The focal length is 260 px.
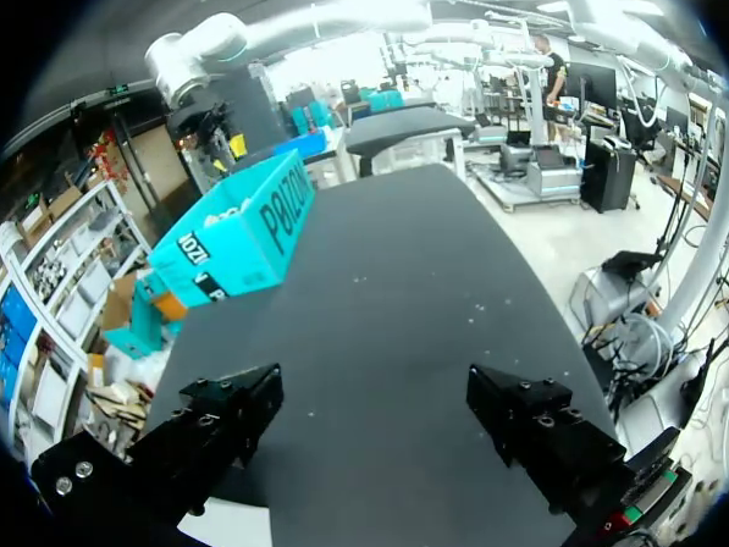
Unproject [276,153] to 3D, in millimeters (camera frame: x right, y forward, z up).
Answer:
(-535, 1375, 725)

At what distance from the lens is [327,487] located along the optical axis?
0.626 ft

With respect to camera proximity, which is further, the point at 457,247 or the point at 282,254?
the point at 282,254

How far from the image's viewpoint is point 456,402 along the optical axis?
0.752 ft

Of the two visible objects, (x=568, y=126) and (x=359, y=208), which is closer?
(x=359, y=208)

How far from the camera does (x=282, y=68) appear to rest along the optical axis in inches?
136.14

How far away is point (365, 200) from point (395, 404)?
491 millimetres

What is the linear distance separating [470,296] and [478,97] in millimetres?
3963

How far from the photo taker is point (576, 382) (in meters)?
0.190

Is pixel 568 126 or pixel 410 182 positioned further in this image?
pixel 568 126

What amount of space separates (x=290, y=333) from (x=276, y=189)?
0.299 m

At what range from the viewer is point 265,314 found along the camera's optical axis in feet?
1.344

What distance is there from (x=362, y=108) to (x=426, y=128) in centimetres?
327.4

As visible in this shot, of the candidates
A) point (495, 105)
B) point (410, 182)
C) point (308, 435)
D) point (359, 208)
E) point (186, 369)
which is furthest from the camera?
point (495, 105)

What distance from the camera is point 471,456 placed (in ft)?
0.597

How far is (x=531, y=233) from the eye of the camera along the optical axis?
1435mm

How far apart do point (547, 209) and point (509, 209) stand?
349mm

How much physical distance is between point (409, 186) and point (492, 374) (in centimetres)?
60.1

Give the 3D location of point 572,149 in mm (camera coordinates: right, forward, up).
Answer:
(1907, 1611, 1189)

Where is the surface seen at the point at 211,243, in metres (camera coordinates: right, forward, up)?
(-0.265, 0.390, 0.053)

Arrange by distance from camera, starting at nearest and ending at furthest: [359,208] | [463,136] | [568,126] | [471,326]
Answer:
1. [471,326]
2. [359,208]
3. [463,136]
4. [568,126]

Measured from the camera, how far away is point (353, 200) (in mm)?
643

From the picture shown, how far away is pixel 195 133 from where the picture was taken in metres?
0.347
